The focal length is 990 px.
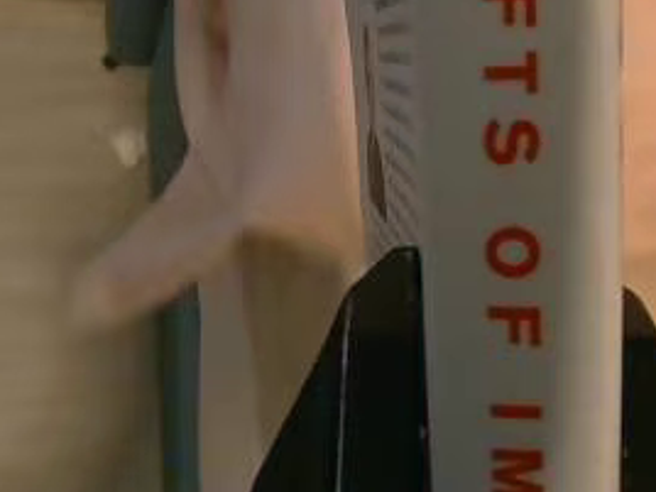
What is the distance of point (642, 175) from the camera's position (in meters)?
0.434

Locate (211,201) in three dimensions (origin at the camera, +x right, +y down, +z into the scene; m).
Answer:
(-0.048, -0.019, 0.420)

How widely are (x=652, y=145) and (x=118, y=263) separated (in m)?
0.235

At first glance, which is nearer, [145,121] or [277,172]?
[277,172]

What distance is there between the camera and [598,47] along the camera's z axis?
2.32 inches

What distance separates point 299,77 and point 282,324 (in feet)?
0.456

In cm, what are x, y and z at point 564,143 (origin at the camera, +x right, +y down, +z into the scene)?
(1.4, -0.6, 5.9)

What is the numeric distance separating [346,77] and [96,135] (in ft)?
2.004

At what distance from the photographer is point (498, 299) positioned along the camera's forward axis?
62 millimetres

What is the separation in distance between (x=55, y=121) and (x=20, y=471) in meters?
0.311

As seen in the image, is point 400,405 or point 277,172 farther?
point 277,172

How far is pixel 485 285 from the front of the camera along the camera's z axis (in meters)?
0.062

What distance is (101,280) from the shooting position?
428 mm

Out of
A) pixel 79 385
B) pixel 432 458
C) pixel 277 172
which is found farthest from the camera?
pixel 79 385

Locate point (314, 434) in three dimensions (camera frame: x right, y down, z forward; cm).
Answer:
(-0.1, 1.4, 7.5)

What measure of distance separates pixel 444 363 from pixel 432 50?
20mm

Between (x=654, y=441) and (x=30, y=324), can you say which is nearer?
(x=654, y=441)

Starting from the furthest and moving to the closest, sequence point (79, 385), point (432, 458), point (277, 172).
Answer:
point (79, 385) > point (277, 172) > point (432, 458)

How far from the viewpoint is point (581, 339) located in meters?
0.061

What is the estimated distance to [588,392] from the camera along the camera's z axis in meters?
0.062

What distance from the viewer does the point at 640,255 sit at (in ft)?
1.522

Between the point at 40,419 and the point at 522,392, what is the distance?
86.5 centimetres

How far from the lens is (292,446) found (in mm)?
74
